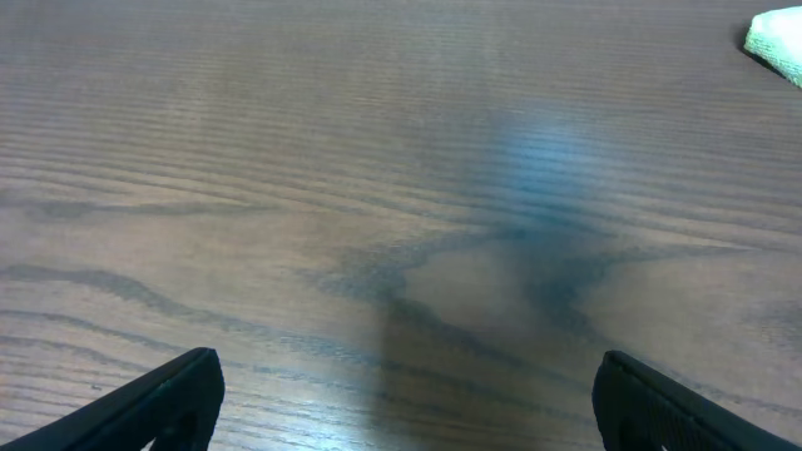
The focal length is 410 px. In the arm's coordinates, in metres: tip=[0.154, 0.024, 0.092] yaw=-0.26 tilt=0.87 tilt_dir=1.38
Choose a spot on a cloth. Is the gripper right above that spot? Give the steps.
Cloth: pixel (775, 30)
Where the gripper would land: (417, 387)
Gap right in the picture ~ 0.212 m
Gap up in the picture ~ 0.197 m
Picture right, in the arm's axes = (cos(yaw), sin(yaw)) = (cos(-0.26), sin(-0.26)) = (0.966, -0.257)
Picture up, in the arm's axes = (-sin(yaw), cos(yaw)) = (0.257, 0.966)
Move = gap right * picture right + gap up * picture up = 0.212 * (0.966, -0.257) + 0.197 * (0.257, 0.966) = (0.255, 0.136) m
Target = tip + move = (0.154, 0.024) + (0.255, 0.136) = (0.409, 0.160) m
Length of the move = sqrt(0.255**2 + 0.136**2) = 0.289 m
Lined up (within 0.02 m)? 0.289 >= 0.02, so no
